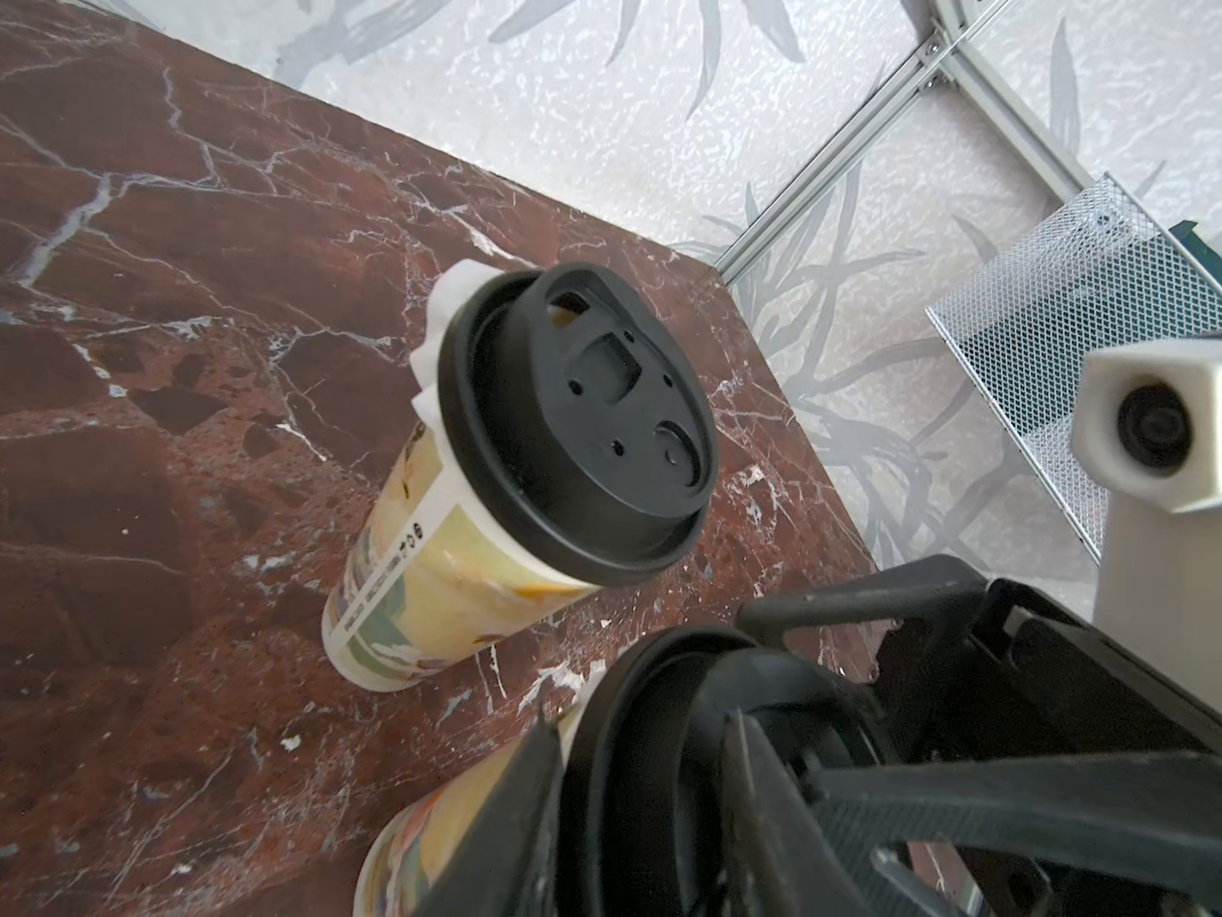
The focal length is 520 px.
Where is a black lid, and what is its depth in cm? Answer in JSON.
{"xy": [578, 422], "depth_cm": 11.9}
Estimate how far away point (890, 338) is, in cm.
70.1
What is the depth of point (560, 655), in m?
0.300
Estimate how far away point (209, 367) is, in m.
0.250
